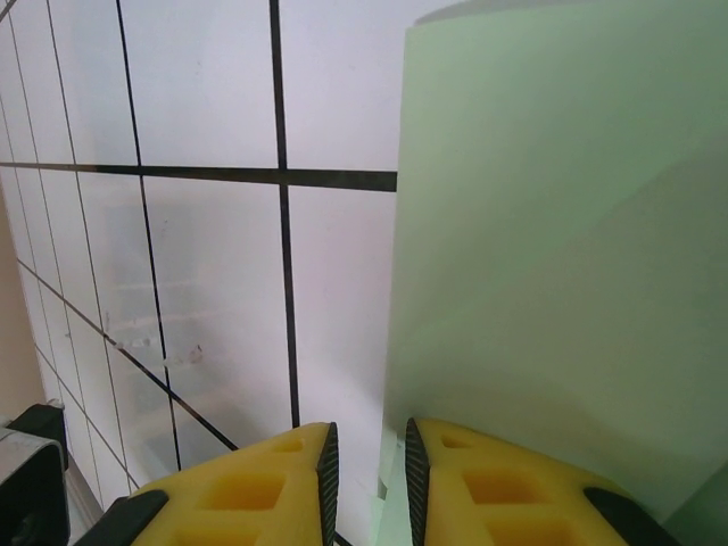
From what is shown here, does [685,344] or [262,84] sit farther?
[262,84]

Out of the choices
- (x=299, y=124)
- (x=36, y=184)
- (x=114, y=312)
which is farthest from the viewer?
(x=36, y=184)

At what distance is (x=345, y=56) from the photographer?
0.091 meters

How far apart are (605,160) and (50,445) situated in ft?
0.447

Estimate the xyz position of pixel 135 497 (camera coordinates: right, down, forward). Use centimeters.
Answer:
(-3.2, 3.1, 6.2)

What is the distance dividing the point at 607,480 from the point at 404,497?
0.160 ft

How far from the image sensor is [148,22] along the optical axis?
15.1cm

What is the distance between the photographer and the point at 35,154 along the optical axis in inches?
12.59

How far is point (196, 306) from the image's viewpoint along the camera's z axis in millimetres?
167

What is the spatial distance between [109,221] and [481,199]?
210 mm

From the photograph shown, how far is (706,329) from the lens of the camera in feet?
0.182

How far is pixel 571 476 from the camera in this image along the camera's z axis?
2.57 inches

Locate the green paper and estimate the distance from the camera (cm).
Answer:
(546, 229), 6.7 cm

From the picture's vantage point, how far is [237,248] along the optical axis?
0.137 m

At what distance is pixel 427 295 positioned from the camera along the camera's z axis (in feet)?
0.283

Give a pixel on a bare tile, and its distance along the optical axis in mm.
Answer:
[205,91], 133 mm

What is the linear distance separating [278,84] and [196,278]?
8.2cm

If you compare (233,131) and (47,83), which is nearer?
(233,131)

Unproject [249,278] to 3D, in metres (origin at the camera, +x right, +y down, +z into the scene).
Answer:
(-0.034, 0.000, 0.135)
